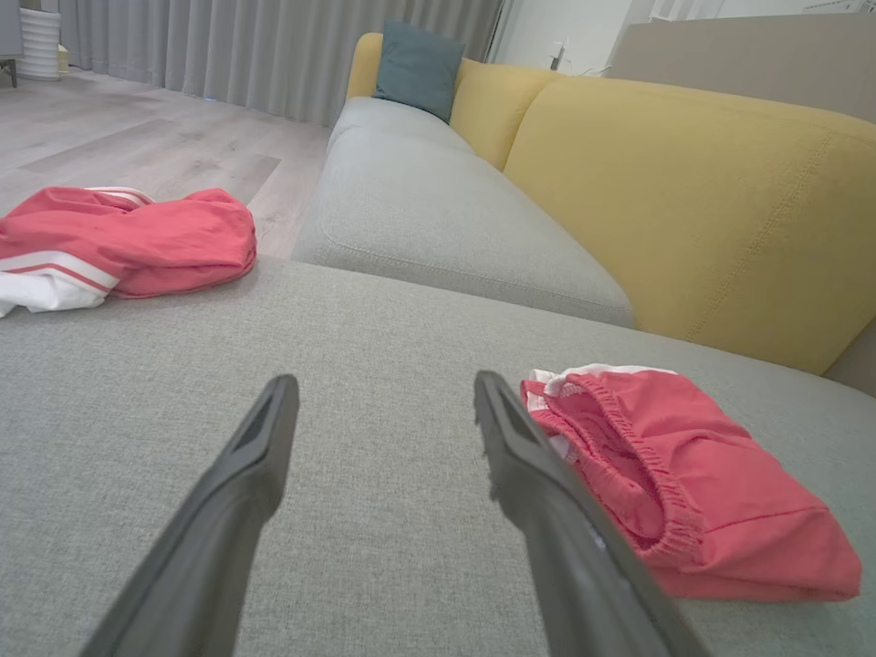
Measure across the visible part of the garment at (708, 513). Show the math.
Actual size ≈ 17.8 cm
Edges: (559, 374), (801, 599)
Apparent size = √((801 − 559)² + (599 − 374)²) = 330 px
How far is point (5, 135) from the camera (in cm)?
165.0
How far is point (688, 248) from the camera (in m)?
0.700
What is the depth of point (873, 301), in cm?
64.3
